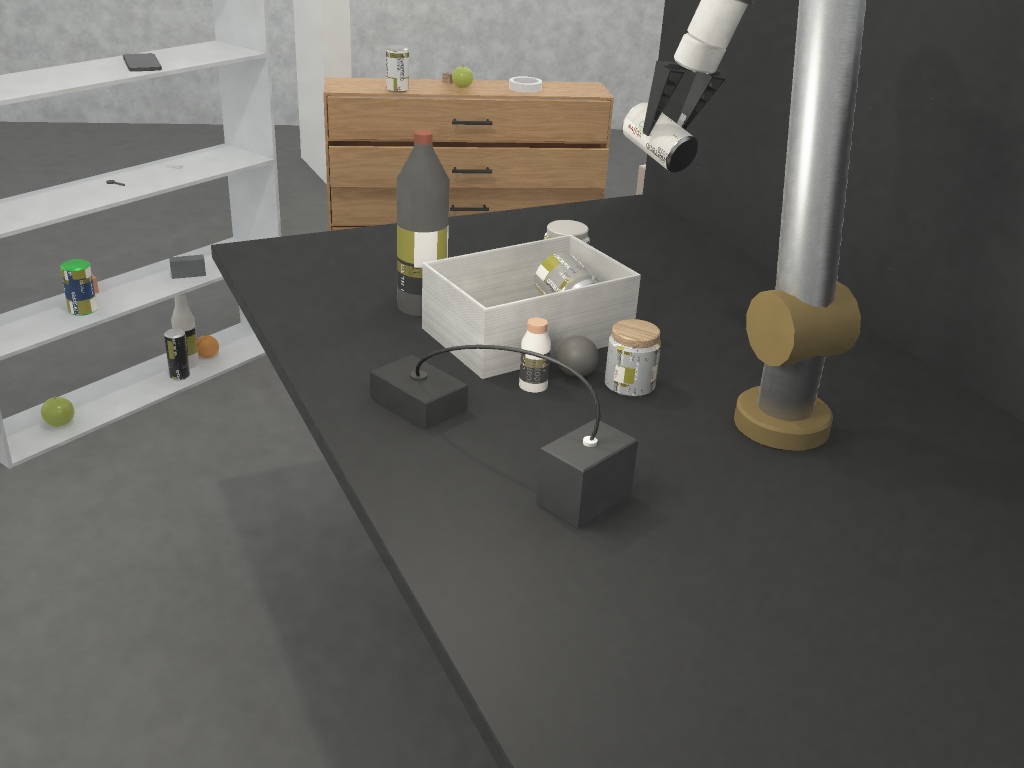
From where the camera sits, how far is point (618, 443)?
131.1 cm

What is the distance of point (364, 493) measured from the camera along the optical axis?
134.0 cm

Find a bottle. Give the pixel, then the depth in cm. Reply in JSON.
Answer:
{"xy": [533, 366], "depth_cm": 156.9}

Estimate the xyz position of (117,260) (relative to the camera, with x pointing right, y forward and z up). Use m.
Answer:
(-1.329, 3.486, 0.416)

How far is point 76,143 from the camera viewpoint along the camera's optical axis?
15.006 feet

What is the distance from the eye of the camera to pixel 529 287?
72.76 inches

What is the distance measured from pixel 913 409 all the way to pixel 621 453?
57.1 cm

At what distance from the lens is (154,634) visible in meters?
1.968

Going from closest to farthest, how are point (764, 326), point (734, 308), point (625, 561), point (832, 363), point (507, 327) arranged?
point (625, 561)
point (764, 326)
point (507, 327)
point (832, 363)
point (734, 308)

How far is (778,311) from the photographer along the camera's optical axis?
1407mm

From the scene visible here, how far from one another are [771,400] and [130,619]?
1.297 metres

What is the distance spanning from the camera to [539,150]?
3056 millimetres

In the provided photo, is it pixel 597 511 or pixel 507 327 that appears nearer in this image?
pixel 597 511

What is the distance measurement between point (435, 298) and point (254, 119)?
129.7 cm

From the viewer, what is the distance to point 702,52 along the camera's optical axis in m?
1.590

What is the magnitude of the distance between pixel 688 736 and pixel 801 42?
0.849 m

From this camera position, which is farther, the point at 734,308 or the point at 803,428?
the point at 734,308

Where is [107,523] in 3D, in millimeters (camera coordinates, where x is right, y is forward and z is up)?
(-881, 2254, -304)
